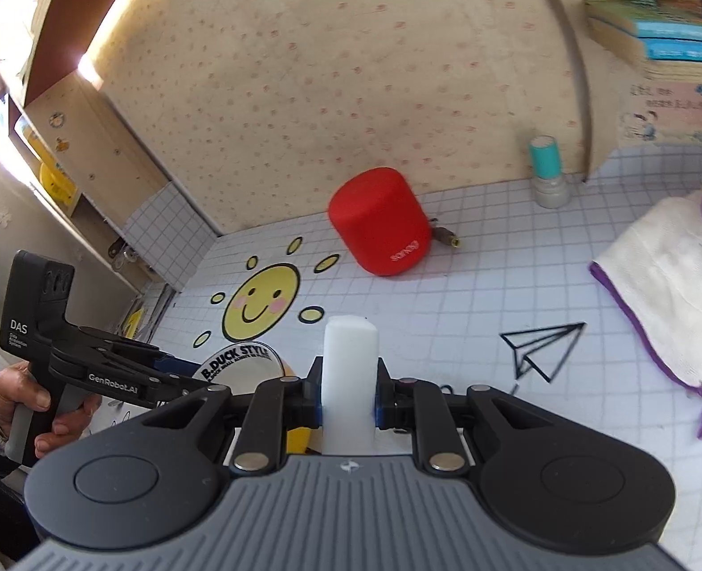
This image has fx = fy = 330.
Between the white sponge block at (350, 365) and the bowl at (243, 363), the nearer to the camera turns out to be the white sponge block.
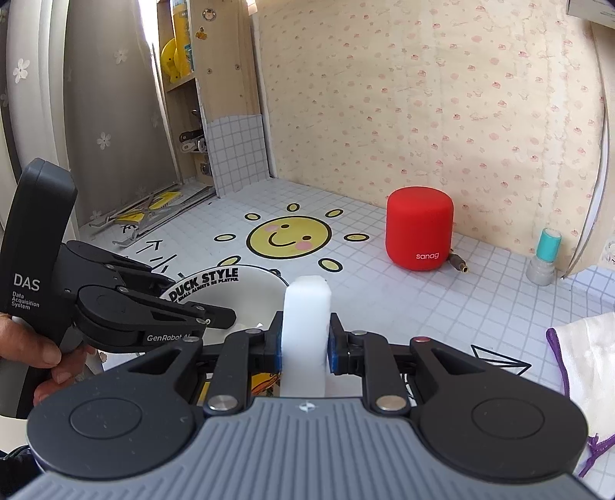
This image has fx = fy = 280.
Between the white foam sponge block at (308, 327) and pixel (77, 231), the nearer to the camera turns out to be the white foam sponge block at (308, 327).
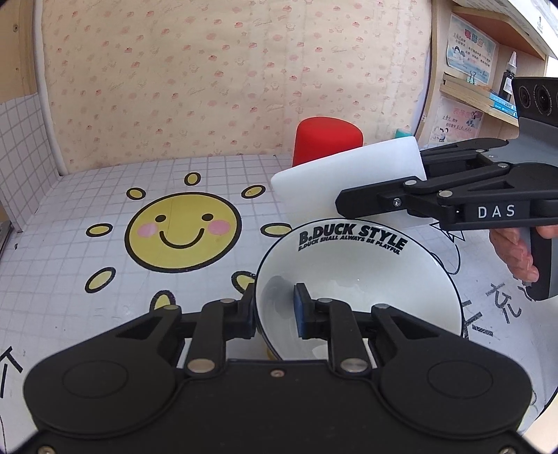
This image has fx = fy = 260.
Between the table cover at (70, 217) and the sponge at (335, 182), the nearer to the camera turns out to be the sponge.
